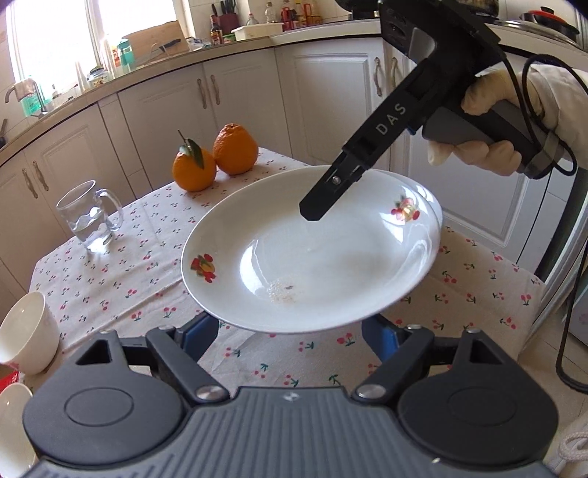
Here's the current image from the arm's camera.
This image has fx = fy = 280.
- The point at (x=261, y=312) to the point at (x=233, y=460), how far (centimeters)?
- 11.0 centimetres
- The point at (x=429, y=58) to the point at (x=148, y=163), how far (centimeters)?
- 116.1 centimetres
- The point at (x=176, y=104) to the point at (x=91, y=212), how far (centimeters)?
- 85.1 centimetres
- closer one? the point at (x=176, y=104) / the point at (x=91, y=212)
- The point at (x=91, y=212)
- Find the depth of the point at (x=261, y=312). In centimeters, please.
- 14.8 centimetres
